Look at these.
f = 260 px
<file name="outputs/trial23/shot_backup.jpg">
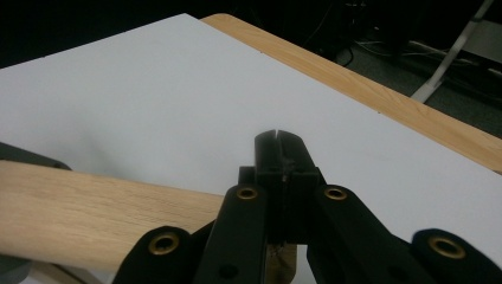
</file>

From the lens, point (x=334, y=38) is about 152.5 centimetres away.
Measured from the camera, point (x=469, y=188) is 25.1 centimetres away.
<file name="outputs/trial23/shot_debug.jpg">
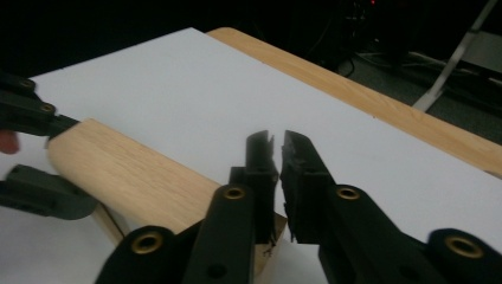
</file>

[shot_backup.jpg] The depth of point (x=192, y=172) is 24.8 centimetres.
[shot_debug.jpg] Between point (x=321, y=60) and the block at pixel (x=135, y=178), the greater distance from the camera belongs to point (x=321, y=60).
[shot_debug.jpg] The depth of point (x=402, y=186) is 26.4 centimetres.
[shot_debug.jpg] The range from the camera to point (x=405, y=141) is 31.2 centimetres.
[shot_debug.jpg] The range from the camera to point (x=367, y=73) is 164.5 centimetres.
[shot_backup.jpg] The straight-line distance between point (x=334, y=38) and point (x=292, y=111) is 141.4 centimetres.
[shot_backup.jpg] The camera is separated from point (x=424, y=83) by 149.2 centimetres.
